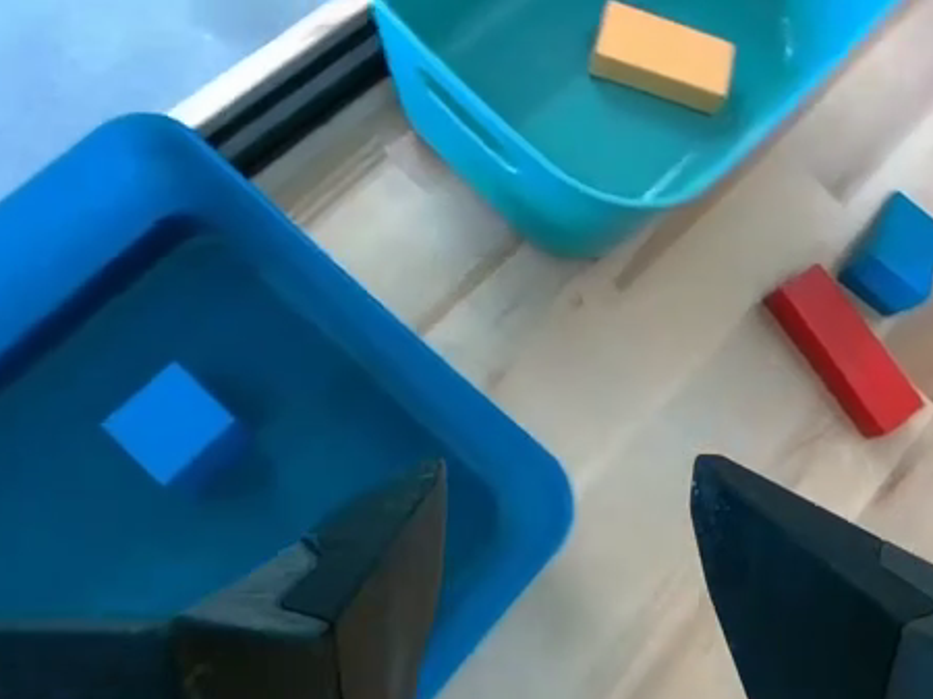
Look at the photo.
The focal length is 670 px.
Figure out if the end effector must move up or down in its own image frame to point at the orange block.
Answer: up
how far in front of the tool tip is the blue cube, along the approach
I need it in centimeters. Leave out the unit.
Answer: 10.1
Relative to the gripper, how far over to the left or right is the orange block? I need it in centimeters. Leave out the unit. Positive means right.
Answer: 5.4
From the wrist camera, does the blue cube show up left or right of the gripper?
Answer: left
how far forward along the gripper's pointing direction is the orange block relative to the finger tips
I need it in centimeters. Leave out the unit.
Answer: 22.8
